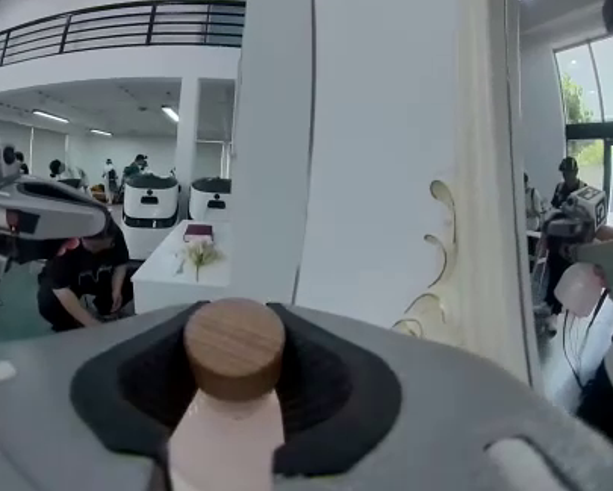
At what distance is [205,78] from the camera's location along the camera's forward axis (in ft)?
7.07

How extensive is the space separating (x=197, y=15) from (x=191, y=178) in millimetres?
2400

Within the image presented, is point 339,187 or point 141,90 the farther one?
point 141,90

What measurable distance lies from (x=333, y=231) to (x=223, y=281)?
462 millimetres

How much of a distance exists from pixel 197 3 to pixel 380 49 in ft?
12.05

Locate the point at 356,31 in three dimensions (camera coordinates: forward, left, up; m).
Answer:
(0.380, -0.144, 0.449)

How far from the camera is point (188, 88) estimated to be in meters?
2.14

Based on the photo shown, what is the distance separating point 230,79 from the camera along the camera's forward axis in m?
2.26

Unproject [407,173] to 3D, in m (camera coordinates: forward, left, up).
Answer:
(0.318, -0.147, 0.095)

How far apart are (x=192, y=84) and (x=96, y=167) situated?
430.4 cm

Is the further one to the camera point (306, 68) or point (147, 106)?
point (147, 106)

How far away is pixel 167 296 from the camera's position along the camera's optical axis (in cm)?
73.3

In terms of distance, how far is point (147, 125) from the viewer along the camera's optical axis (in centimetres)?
372.2

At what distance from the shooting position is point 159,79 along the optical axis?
2023 mm

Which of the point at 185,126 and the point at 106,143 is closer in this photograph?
the point at 185,126

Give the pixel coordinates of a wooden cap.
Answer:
(235, 346)

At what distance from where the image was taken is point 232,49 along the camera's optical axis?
6.943ft

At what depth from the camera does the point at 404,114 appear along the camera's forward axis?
0.31 metres
